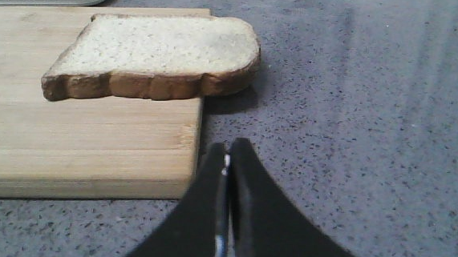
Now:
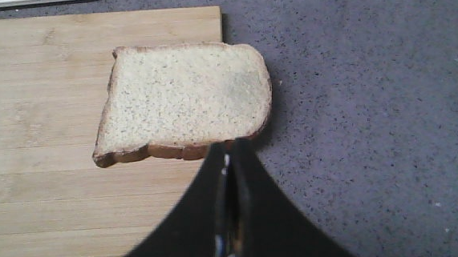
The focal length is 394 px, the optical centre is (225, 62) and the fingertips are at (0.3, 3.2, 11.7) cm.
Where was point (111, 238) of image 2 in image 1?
[36, 157]
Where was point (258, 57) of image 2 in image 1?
[247, 25]
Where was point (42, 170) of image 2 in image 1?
out of view
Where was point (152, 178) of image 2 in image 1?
[108, 112]
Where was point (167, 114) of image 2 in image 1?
[139, 54]
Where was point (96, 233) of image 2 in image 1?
[20, 152]
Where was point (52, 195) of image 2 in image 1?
out of view
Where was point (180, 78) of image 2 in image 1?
[160, 34]
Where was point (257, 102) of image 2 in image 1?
[243, 51]
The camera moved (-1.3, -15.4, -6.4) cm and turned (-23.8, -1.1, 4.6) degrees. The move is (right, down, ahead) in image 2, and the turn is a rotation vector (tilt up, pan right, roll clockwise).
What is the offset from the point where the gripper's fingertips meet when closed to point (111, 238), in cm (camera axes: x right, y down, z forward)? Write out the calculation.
Match in image 1: (36, 157)
Lens distortion: small
With the camera's turn undone = (36, 157) rotated by (23.8, 1.1, -4.6) degrees = (50, 5)
Shift in y = 5 - 238 = -233 px
Pixels from centre = 5 - 62 = -57 px
Depth = (focal length × move down - pixels from centre × move ahead) / shift = (394 × (-15.4) - (-57) × (-6.4)) / (-233) = (-6067.6 - 364.8) / (-233) = -6432.4 / (-233) = 27.6 cm
Right of the camera = (x - centre x) × depth / focal length = (111 - 225) × 27.6 / 394 = -8.0 cm
Down from the camera = (y - centre y) × depth / focal length = (238 - 62) × 27.6 / 394 = 12.3 cm
From the fingertips = (right, down, depth) - fingertips = (-8.0, 12.3, 27.6) - (0.3, 3.2, 11.7) = (-8.3, 9.1, 15.9) cm
Between the fingers? no
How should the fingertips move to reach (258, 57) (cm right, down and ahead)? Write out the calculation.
Match in image 1: (247, 25)
Lens distortion: small
With the camera's turn undone = (247, 25) rotated by (23.8, 1.1, -4.6) degrees = (248, -160)
Shift in y = -160 - 57 = -217 px
Pixels from centre = -160 - 62 = -222 px
Depth = (focal length × move down - pixels from centre × move ahead) / shift = (394 × (-15.4) - (-222) × (-6.4)) / (-217) = (-6067.6 - 1420.8) / (-217) = -7488.4 / (-217) = 34.5 cm
Right of the camera = (x - centre x) × depth / focal length = (258 - 225) × 34.5 / 394 = 2.9 cm
Down from the camera = (y - centre y) × depth / focal length = (57 - 62) × 34.5 / 394 = -0.4 cm
From the fingertips = (right, down, depth) - fingertips = (2.9, -0.4, 34.5) - (0.3, 3.2, 11.7) = (2.6, -3.6, 22.8) cm
Between the fingers? no
